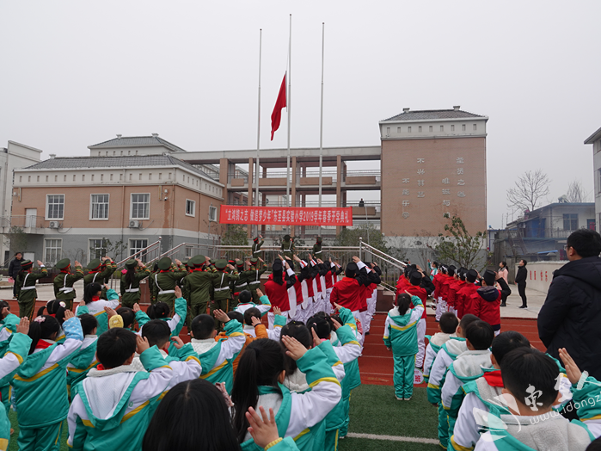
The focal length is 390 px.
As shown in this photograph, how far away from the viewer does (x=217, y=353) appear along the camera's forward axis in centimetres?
342

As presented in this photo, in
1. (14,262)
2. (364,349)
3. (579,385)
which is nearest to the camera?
(579,385)

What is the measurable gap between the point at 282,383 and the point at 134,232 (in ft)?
86.9

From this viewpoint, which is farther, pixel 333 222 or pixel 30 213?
pixel 30 213

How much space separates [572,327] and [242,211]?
49.8 ft

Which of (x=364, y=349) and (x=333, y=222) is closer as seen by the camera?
(x=364, y=349)

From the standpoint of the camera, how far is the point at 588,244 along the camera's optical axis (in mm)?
2927

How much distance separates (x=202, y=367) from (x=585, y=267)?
10.3ft

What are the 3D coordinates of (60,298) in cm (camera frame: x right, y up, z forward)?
(-523, -158, 852)

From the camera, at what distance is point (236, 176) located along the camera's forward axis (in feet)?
112

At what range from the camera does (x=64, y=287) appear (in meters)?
8.58

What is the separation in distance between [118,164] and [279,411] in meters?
28.7

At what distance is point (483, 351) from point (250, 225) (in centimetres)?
2875

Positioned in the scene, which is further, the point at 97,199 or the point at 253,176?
the point at 253,176

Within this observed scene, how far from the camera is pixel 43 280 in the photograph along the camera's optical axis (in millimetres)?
20156

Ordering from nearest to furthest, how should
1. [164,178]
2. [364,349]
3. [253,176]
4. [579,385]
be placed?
[579,385]
[364,349]
[164,178]
[253,176]

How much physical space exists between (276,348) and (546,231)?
35.8m

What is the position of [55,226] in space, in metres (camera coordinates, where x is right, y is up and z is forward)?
(-16.63, -0.09, 26.57)

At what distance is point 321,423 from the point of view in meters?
2.48

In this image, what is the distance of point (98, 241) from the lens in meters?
26.3

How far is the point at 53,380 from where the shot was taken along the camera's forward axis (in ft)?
10.8

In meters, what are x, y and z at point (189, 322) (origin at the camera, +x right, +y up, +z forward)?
(-2.44, -2.13, 8.55)

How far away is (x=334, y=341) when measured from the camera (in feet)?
12.1
